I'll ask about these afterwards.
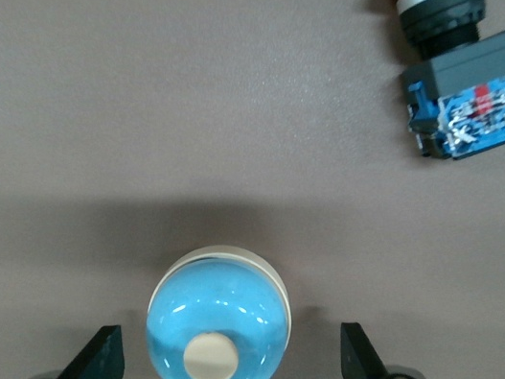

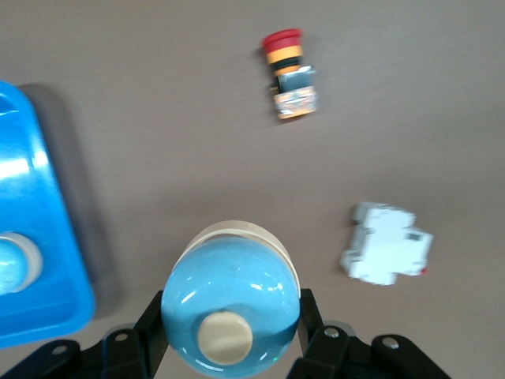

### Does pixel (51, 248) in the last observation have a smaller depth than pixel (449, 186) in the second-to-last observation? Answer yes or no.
no

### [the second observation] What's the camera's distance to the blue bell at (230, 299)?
11.1 centimetres

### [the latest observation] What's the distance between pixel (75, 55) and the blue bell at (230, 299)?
31.5 centimetres

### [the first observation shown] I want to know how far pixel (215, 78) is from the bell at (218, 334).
10.5 centimetres

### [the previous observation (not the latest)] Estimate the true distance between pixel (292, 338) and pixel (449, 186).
10.1 centimetres

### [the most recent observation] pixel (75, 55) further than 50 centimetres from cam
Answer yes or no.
no

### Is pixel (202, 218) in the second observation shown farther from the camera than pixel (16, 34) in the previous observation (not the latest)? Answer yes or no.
yes

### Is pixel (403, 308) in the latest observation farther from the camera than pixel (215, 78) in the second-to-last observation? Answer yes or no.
yes

